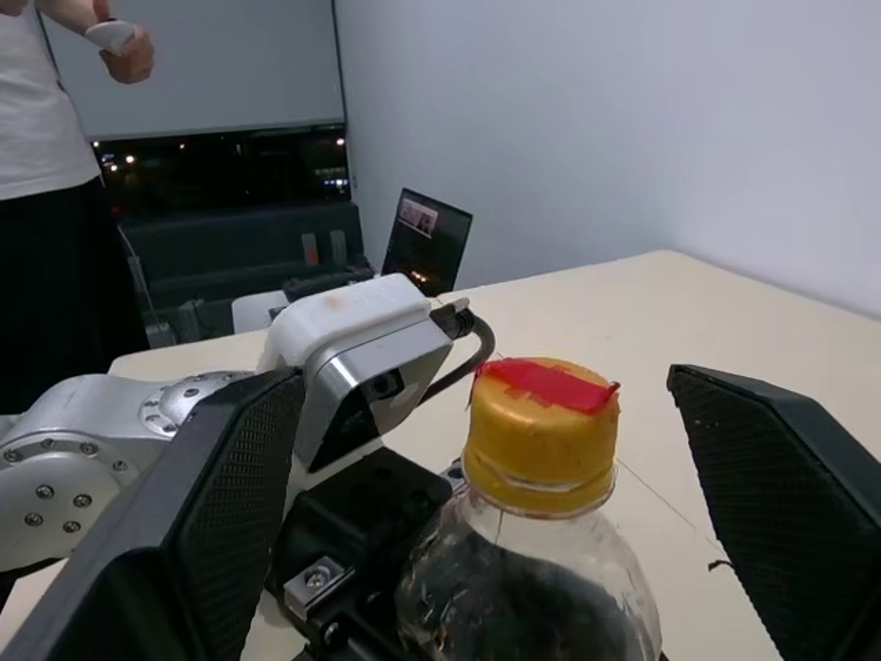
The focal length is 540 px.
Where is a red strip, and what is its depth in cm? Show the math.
Position in the image: (548, 384)
Edges: (480, 366), (608, 400)
Size in pixels = √((608 - 480)² + (400 - 366)²) = 132 px
Actual size ≈ 2.3 cm
Distance from the camera = focal length · actual size / size in pixels = 540 · 2.3 / 132 = 9.4 cm
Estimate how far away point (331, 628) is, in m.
0.134
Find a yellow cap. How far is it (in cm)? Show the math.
Position in the image: (540, 455)
Edges: (534, 512), (549, 360)
Size in pixels = √((549 - 534)² + (512 - 360)²) = 153 px
Actual size ≈ 2.8 cm
Distance from the camera = focal length · actual size / size in pixels = 540 · 2.8 / 153 = 9.9 cm
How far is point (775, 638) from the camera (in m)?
0.073
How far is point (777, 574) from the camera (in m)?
0.072
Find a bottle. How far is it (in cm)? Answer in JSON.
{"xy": [521, 574], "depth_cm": 10.3}
